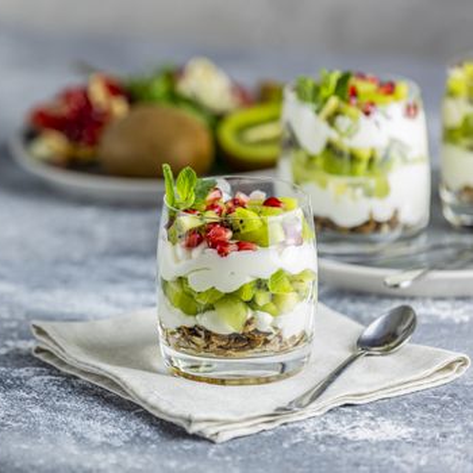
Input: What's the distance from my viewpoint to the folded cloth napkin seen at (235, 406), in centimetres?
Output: Depth: 84.1 cm.
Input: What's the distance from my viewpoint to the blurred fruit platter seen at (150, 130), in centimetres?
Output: Depth: 118.4 cm.
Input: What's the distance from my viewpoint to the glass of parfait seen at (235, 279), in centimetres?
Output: Depth: 84.9 cm.
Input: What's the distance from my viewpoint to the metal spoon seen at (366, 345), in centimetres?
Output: Depth: 89.2 cm.
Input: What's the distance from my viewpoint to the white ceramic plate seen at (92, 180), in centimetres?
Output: Depth: 118.6 cm.
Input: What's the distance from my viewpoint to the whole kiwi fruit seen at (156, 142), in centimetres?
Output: Depth: 118.1 cm.
